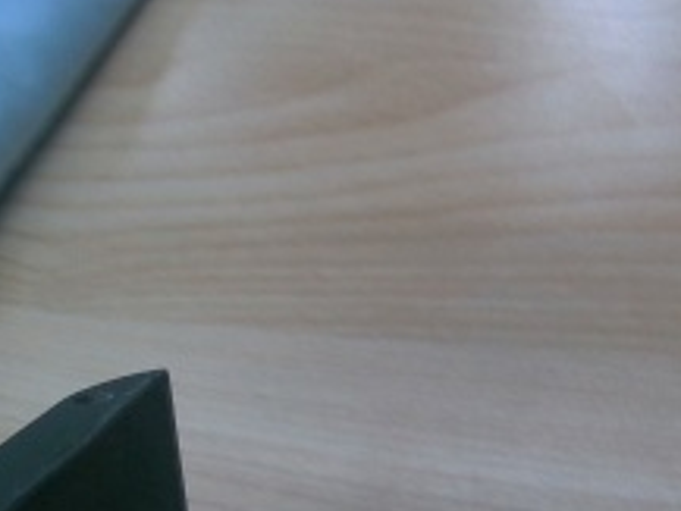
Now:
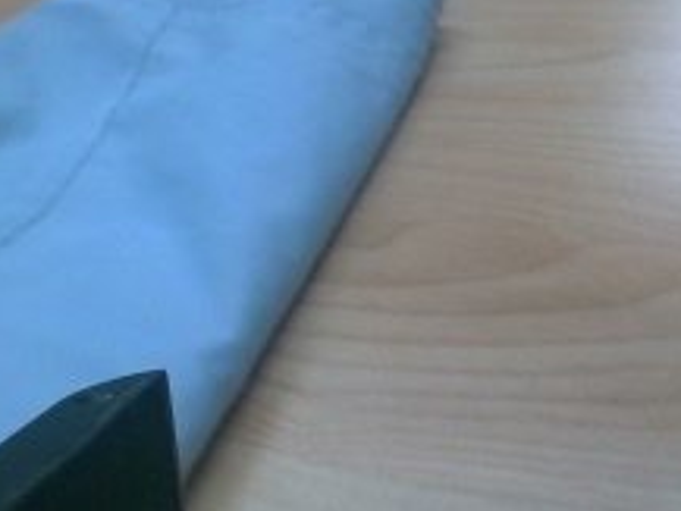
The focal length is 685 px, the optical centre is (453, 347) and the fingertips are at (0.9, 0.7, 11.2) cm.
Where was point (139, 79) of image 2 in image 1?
out of view
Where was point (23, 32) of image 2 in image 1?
out of view
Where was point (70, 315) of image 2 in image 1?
out of view
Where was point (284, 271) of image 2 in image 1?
[12, 103]
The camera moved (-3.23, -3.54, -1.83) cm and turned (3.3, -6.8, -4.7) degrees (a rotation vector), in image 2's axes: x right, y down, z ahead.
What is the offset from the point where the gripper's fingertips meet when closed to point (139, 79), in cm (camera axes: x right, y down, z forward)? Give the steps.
Same point in image 1: out of view, so can't triangulate
Depth by eye ~ 24.0 cm
Right of the camera = (x - centre x) * depth / focal length = (139 - 453) * 24.0 / 685 = -11.0 cm
Down from the camera = (y - centre y) * depth / focal length = (79 - 347) * 24.0 / 685 = -9.4 cm
From the fingertips = (right, down, depth) - fingertips = (-11.0, -9.4, 24.0) - (0.9, 0.7, 11.2) = (-11.9, -10.1, 12.8) cm
Between the fingers? no
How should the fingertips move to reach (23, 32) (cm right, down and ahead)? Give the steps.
Same point in image 1: out of view, so can't triangulate
Depth by eye ~ 24.6 cm
Right of the camera ~ -15.6 cm
Down from the camera ~ -11.4 cm
From the fingertips = (right, down, depth) - fingertips = (-15.6, -11.4, 24.6) - (0.9, 0.7, 11.2) = (-16.5, -12.1, 13.4) cm
Between the fingers? no
